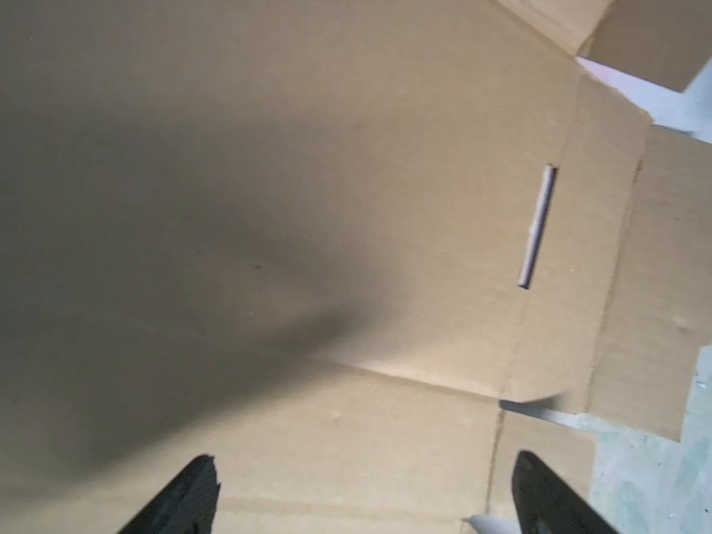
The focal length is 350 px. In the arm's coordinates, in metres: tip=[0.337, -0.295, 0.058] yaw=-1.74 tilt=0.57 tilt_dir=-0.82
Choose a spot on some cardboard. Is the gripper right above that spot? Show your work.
Cardboard: pixel (224, 140)
Spot straight below the gripper: (315, 403)
Error right in the image ≈ -0.033 m
Error up in the image ≈ 0.092 m
Image right, in the arm's axes = (cos(yaw), sin(yaw)) = (cos(-1.74), sin(-1.74)) = (-0.168, -0.986)
Image up, in the arm's axes = (-sin(yaw), cos(yaw)) = (0.986, -0.168)
Move = error right × image right + error up × image up = -0.033 × (-0.168, -0.986) + 0.092 × (0.986, -0.168) = (0.096, 0.017) m
New position = tip + move = (0.337, -0.295) + (0.096, 0.017) = (0.433, -0.278) m
Distance to move = √(0.096² + 0.017²) = 0.097 m
Lined up (within 0.02 m)? 0.097 ≥ 0.02, so no
